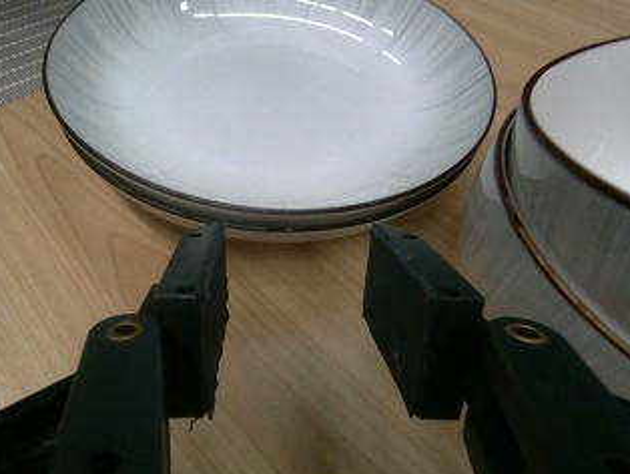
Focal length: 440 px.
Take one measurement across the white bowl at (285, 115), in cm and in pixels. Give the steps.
Real size ≈ 15.5 cm
Edge pixels: (59, 116), (490, 116)
Apparent size = 490 - 59 = 431 px
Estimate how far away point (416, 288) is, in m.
0.08
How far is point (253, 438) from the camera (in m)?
0.13
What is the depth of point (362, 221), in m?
0.14
